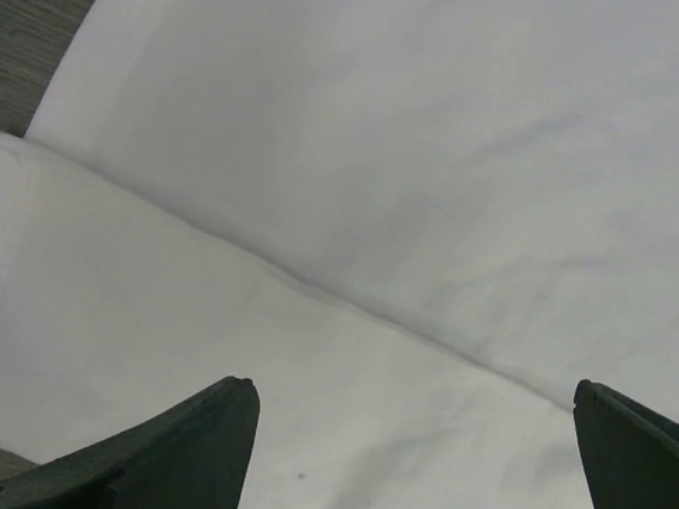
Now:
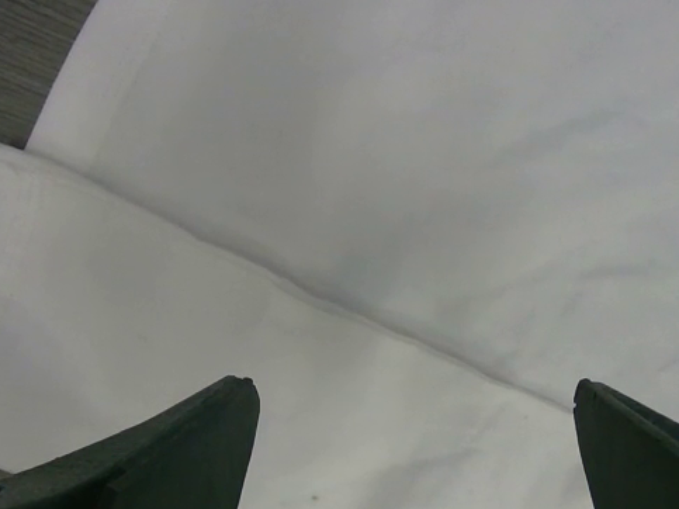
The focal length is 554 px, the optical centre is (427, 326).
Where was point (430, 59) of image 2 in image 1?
[413, 61]
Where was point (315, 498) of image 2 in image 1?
[302, 476]
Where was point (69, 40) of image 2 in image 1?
[69, 34]
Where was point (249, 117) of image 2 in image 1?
[242, 111]
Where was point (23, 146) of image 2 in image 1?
[22, 135]
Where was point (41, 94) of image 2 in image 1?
[40, 85]
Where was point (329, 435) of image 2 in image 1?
[315, 415]
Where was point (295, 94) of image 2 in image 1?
[286, 91]
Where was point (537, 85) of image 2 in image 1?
[512, 87]
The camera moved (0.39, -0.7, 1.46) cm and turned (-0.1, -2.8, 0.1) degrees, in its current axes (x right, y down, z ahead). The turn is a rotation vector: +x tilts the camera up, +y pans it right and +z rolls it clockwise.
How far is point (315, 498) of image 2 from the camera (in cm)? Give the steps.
Same point in image 1: (302, 476)
Lens distortion: small
With the camera's turn undone = (302, 476) rotated by (0.1, 2.8, -0.1) degrees = (330, 474)
Shift in y = 474 − 498 = -24 px
Pixels from centre = 474 − 326 = 148 px
Depth = (focal length × move down − pixels from centre × move ahead) ÷ shift = (554 × (-0.7) − 148 × 1.46) ÷ (-24) = (-387.8 − 216.08) ÷ (-24) = -603.88 ÷ (-24) = 25.2 cm
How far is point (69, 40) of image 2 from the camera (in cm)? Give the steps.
Same point in image 1: (69, 34)
Lens distortion: small
With the camera's turn undone = (69, 34) rotated by (0.1, 2.8, -0.1) degrees = (105, 42)
Shift in x = 105 − 69 = 36 px
Pixels from centre = 105 − 427 = -322 px
Depth = (focal length × move right − pixels from centre × move ahead) ÷ shift = (554 × 0.39 − (-322) × 1.46) ÷ 36 = (216.06 − (-470.12)) ÷ 36 = 686.18 ÷ 36 = 19.1 cm
